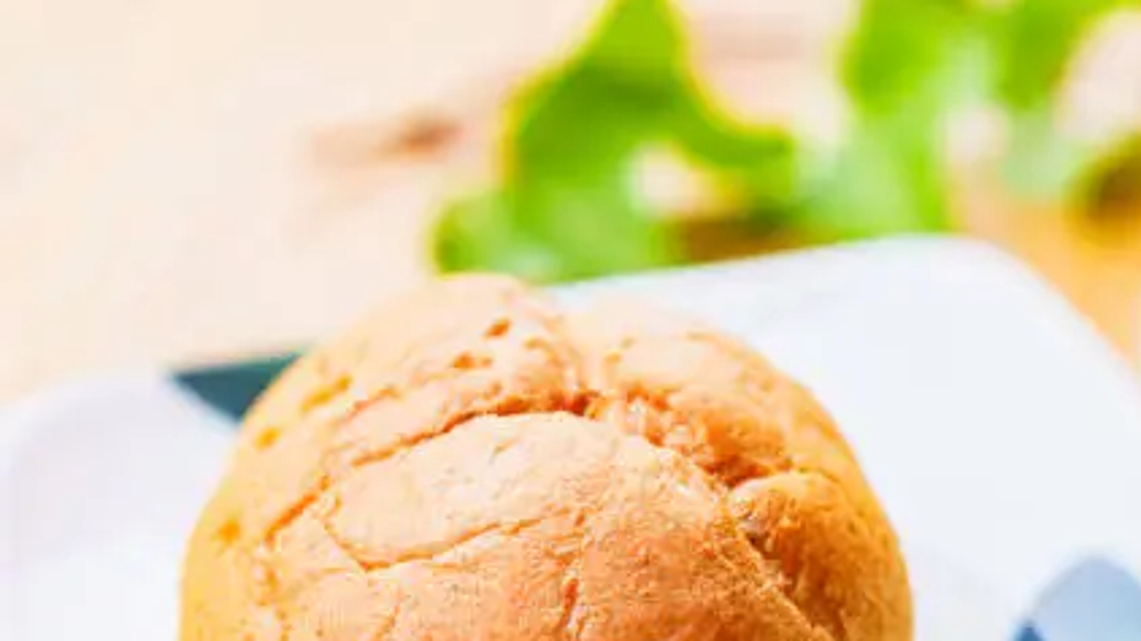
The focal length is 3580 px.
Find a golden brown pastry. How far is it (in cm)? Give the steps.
Location: (542, 601)
Edges: (185, 590), (909, 607)
Size in the image = √((909 − 185)² + (607 − 590)²) = 724 px
Physical size ≈ 8.3 cm
Distance from the camera = focal length × physical size / size in the image = 3580 × 8.3 / 724 = 41.0 cm
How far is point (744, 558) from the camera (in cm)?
41.2
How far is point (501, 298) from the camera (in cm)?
44.0
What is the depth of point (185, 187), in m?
0.566
